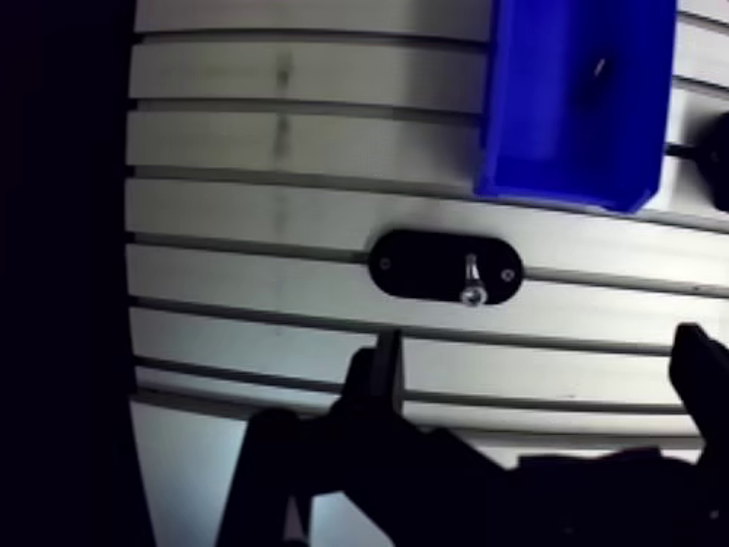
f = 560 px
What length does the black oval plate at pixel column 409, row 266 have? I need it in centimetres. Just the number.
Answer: 11
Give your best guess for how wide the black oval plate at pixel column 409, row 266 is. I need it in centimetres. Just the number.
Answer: 5
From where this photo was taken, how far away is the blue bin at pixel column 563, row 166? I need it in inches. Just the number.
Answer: 14
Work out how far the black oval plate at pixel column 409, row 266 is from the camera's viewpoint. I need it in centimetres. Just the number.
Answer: 37
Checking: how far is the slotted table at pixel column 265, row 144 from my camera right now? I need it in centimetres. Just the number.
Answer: 36
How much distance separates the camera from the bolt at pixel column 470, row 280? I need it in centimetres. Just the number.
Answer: 34
